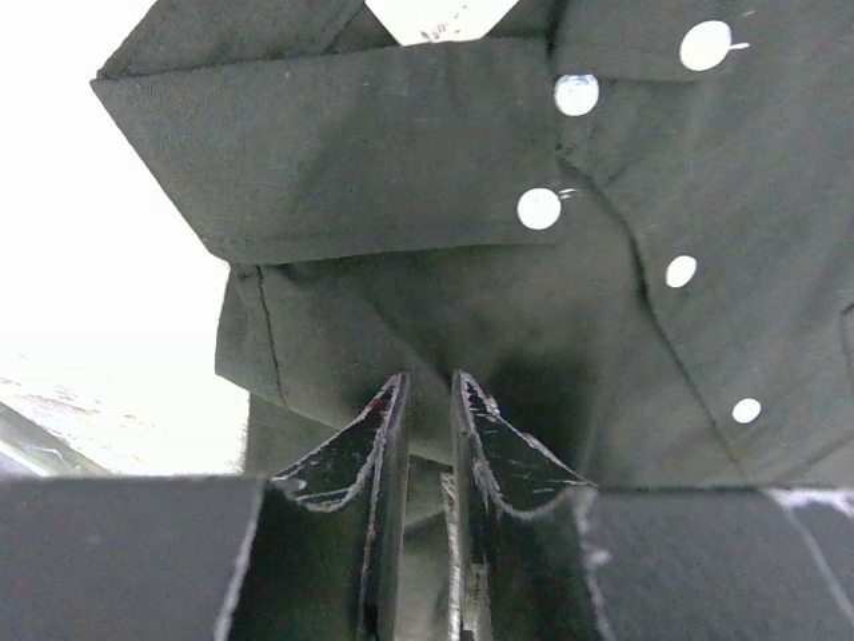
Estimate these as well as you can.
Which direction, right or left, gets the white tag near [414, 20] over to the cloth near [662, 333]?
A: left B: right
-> B
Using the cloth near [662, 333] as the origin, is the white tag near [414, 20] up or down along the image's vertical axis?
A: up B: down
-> A
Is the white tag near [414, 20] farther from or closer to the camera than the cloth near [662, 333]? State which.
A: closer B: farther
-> A
